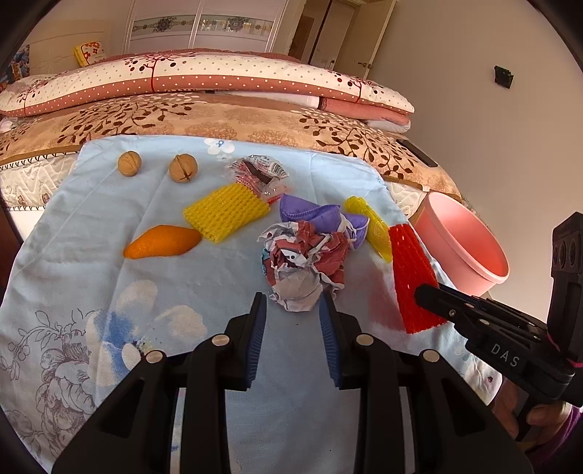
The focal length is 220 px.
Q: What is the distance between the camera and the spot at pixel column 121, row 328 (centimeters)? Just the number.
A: 11.6
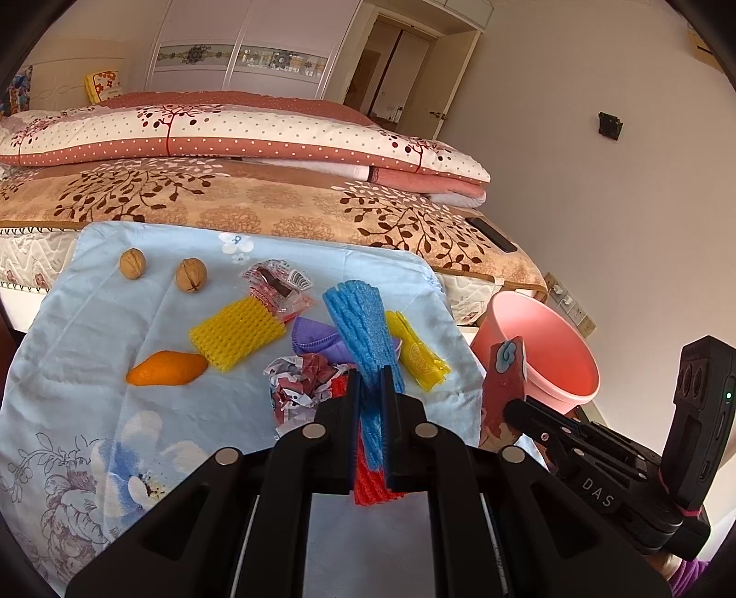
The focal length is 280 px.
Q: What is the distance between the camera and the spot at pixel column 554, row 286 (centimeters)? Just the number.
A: 128.6
